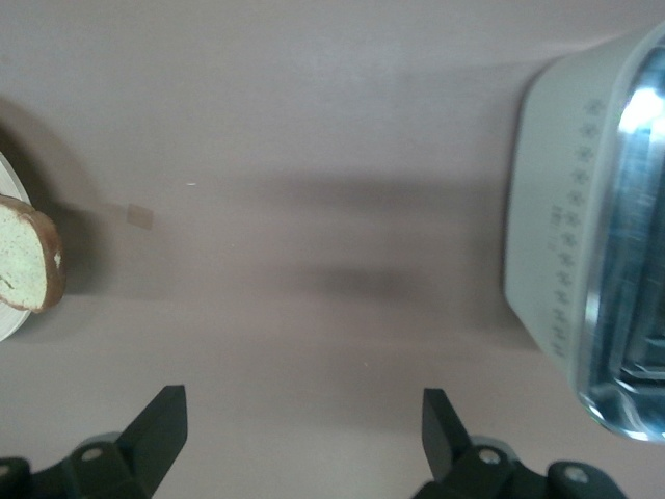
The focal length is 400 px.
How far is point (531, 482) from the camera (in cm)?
10.1
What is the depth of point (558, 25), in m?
0.35
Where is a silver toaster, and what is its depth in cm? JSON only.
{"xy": [561, 239], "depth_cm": 26.9}
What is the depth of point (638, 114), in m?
0.20
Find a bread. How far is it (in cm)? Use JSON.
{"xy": [26, 255], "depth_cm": 39.2}
